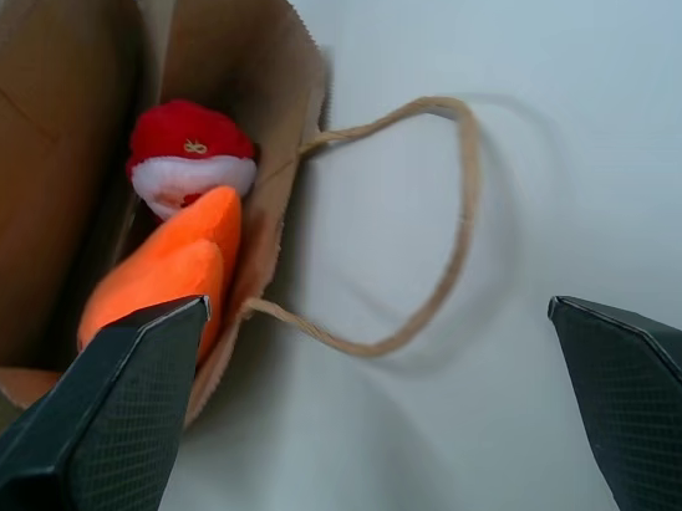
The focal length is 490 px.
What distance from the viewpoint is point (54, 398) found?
0.061m

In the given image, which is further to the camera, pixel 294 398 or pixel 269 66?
pixel 269 66

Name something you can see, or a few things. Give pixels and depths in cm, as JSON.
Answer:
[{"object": "red toy", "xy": [191, 154], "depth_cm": 20.6}, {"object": "orange toy", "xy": [176, 269], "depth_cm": 16.9}]

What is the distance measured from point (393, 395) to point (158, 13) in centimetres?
19.0

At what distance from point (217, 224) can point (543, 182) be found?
0.114m

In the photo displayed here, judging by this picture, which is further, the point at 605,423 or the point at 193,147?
the point at 193,147

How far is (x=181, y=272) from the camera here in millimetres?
168

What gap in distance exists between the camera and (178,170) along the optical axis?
203 mm

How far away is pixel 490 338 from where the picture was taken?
11.4 centimetres

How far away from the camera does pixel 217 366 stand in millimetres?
152

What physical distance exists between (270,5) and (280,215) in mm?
95

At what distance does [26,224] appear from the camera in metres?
0.201

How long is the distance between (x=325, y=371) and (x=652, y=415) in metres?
0.099

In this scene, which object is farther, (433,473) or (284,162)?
(284,162)

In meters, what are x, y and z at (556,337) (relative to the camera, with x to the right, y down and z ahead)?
(0.046, 0.018, 0.104)

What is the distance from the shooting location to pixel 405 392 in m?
0.126

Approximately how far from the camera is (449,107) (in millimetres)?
148

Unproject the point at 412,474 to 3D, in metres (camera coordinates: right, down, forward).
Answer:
(0.017, 0.053, 0.118)
